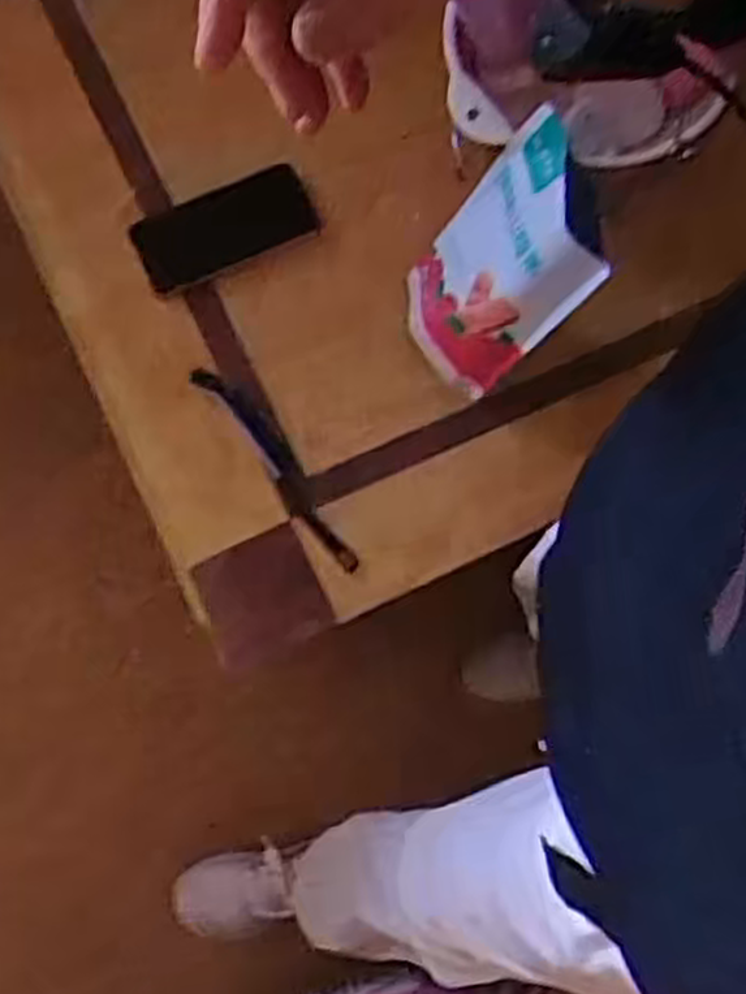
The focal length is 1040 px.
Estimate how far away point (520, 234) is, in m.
0.854
